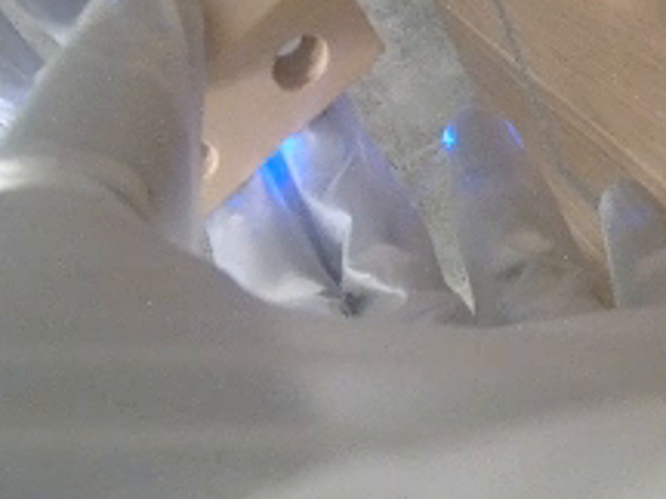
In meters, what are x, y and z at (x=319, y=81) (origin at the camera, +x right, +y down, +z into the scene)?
(-0.002, -0.030, 0.135)

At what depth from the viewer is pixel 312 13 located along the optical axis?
127 millimetres

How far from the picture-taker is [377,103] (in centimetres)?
72.7

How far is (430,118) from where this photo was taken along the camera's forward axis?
741mm

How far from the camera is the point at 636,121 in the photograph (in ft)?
1.046

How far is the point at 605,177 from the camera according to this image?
0.411 meters

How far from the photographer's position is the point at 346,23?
13.0cm

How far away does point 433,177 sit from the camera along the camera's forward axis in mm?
779

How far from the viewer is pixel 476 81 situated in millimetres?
668

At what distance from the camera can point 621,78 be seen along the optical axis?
12.23 inches

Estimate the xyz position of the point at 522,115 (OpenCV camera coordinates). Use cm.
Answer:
(15.7, -10.0, 54.8)
